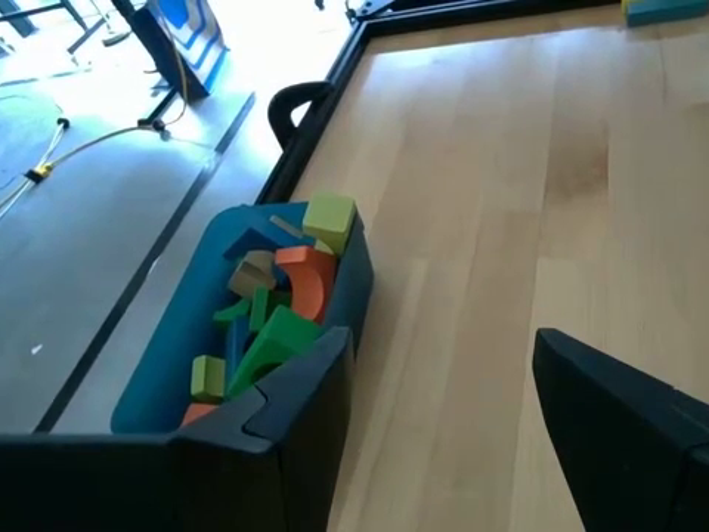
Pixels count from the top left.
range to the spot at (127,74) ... 3.31 m.
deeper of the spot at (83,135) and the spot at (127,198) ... The spot at (83,135).
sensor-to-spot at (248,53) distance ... 2.96 m.
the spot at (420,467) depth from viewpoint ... 0.28 m.
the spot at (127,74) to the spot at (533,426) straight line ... 3.71 m.
